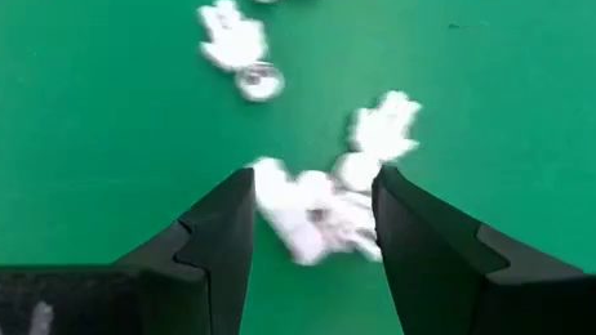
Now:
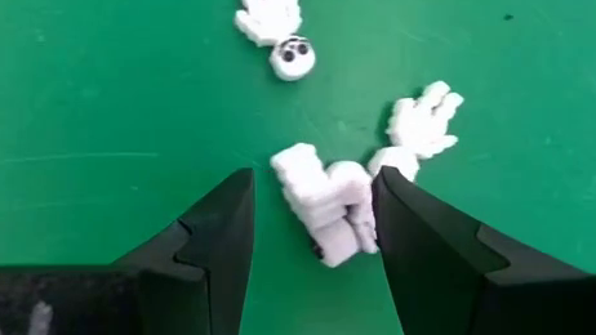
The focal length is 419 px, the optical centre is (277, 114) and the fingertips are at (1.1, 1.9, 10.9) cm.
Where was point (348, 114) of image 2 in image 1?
[313, 127]
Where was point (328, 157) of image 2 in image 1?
[296, 167]
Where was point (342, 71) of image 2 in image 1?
[306, 89]
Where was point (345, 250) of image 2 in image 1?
[314, 251]
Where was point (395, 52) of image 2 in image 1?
[354, 67]
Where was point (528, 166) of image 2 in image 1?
[487, 163]
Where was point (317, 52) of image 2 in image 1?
[283, 73]
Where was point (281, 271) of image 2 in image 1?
[259, 273]
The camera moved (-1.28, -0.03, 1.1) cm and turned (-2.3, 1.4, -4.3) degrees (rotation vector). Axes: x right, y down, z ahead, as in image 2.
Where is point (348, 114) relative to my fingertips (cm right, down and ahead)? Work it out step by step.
Match in image 1: (313, 127)
Lens distortion: small
With the camera's turn undone = (313, 127) rotated by (2.3, -1.4, 4.3) degrees = (302, 112)
Disparity in x = 302 - 348 = -46 px
Pixels from centre = 302 - 277 = 25 px
Depth = (focal length * move right - pixels from centre * move ahead) / disparity = (419 * (-1.28) - 25 * 1.1) / (-46) = (-536.32 - 27.5) / (-46) = -563.82 / (-46) = 12.3 cm
Right of the camera = (x - centre x) * depth / focal length = (348 - 277) * 12.3 / 419 = 2.1 cm
Down from the camera = (y - centre y) * depth / focal length = (114 - 114) * 12.3 / 419 = 0.0 cm
Offset = (right, down, depth) - fingertips = (2.1, 0.0, 12.3) - (1.1, 1.9, 10.9) = (1.0, -1.9, 1.4) cm
Would closing now pinch that exact spot? no
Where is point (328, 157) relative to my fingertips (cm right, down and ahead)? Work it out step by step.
Match in image 1: (296, 167)
Lens distortion: small
With the camera's turn undone = (296, 167) rotated by (2.3, -1.4, 4.3) degrees = (282, 151)
Disparity in x = 282 - 328 = -46 px
Pixels from centre = 282 - 277 = 5 px
Depth = (focal length * move right - pixels from centre * move ahead) / disparity = (419 * (-1.28) - 5 * 1.1) / (-46) = (-536.32 - 5.5) / (-46) = -541.82 / (-46) = 11.8 cm
Right of the camera = (x - centre x) * depth / focal length = (328 - 277) * 11.8 / 419 = 1.4 cm
Down from the camera = (y - centre y) * depth / focal length = (157 - 114) * 11.8 / 419 = 1.2 cm
Offset = (right, down, depth) - fingertips = (1.4, 1.2, 11.8) - (1.1, 1.9, 10.9) = (0.3, -0.7, 0.9) cm
Would closing now pinch that exact spot? maybe
